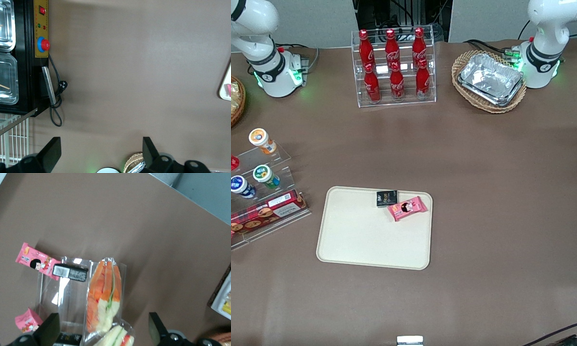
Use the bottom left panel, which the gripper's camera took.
<question>Of the sandwich seen at (106, 297) and point (169, 213), which one is farther from the camera?</question>
<answer>Point (169, 213) is the more distant one.</answer>
<question>Of point (90, 307) and point (75, 221), which one is farther from the camera?</question>
<answer>Point (75, 221) is the more distant one.</answer>
<question>Of point (89, 288) and point (166, 298), which one is farther from the camera?</question>
<answer>Point (166, 298) is the more distant one.</answer>
<question>Tell me how far into the scene point (134, 279) sits, measured from the camera.</question>
<answer>It's 47.3 centimeters away.</answer>
<question>What's the camera's distance to point (227, 275)?</question>
<answer>46.9 centimeters, roughly.</answer>
<question>distance point (89, 288) and the sandwich seen at (106, 297)</question>
<answer>It comes to 3.0 centimeters.</answer>
<question>Estimate the real-world distance between point (169, 213) and point (227, 275).</question>
<answer>They're about 26.5 centimeters apart.</answer>
